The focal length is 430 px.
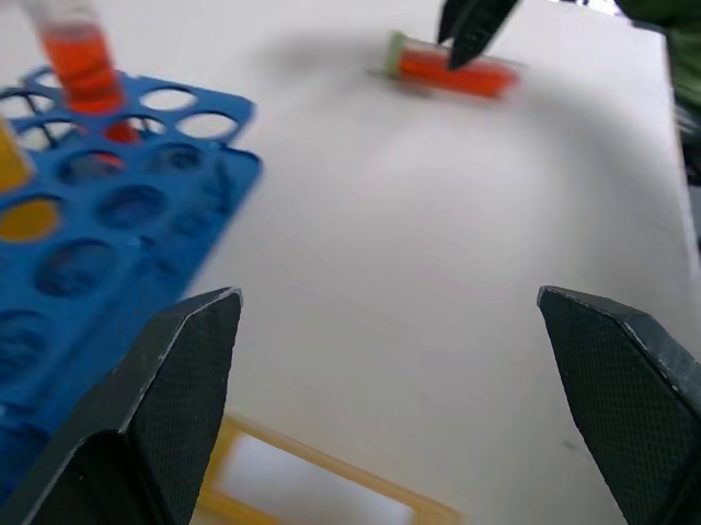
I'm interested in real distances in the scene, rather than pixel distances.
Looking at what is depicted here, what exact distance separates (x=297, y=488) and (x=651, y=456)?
10.9 centimetres

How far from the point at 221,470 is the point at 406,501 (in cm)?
6.4

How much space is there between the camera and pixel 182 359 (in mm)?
70

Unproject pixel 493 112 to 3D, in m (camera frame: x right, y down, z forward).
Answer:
(0.111, -0.121, 0.347)

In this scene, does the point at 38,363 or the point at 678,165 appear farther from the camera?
the point at 678,165

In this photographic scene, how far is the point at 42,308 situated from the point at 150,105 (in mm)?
182

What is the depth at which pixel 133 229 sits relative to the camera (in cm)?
17.7

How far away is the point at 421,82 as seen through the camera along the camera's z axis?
0.370 metres

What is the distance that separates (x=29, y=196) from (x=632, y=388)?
8.66 inches

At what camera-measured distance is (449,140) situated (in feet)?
1.033

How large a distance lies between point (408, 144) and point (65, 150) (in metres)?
0.205

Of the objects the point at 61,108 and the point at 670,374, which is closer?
the point at 670,374

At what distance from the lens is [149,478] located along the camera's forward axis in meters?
0.059

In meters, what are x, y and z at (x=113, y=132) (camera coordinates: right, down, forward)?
(-0.126, -0.069, 0.227)

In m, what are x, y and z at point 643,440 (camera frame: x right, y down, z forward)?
(0.044, 0.027, 0.065)

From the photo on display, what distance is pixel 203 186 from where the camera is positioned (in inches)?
8.09

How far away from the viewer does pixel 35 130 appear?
0.228 meters

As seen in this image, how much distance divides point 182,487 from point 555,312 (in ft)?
0.261

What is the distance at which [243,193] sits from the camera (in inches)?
9.91

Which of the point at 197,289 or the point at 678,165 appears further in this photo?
the point at 678,165

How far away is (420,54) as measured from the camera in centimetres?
36.5

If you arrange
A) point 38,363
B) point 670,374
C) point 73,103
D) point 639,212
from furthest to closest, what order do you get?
point 639,212, point 73,103, point 38,363, point 670,374

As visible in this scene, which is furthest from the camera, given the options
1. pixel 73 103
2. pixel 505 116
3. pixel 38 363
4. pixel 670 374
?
pixel 505 116
